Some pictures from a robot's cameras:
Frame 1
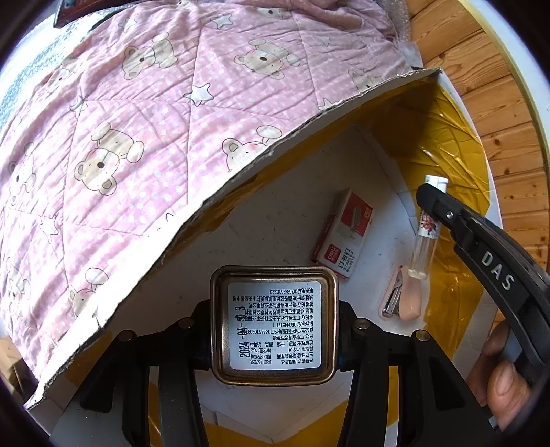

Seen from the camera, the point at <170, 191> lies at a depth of 14.4 cm.
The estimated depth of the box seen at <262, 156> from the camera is 4.1 cm.
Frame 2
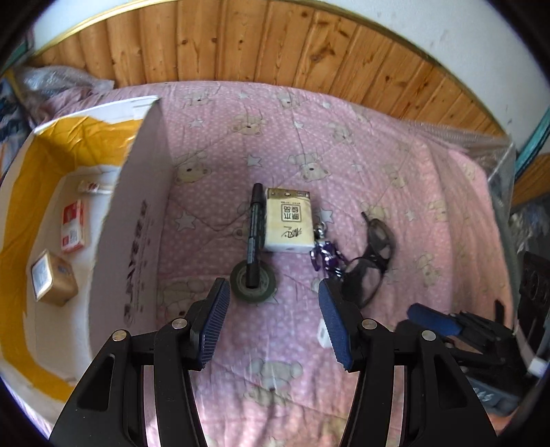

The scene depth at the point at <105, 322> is 8.9 cm.
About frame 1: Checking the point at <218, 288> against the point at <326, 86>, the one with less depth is the point at <218, 288>.
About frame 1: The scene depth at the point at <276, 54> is 17.3 cm.
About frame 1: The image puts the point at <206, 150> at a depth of 15.3 cm.
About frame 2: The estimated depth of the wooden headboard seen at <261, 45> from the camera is 32.2 cm.
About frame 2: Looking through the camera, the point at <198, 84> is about 36.9 cm away.
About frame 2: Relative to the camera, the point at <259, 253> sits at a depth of 22.2 cm.
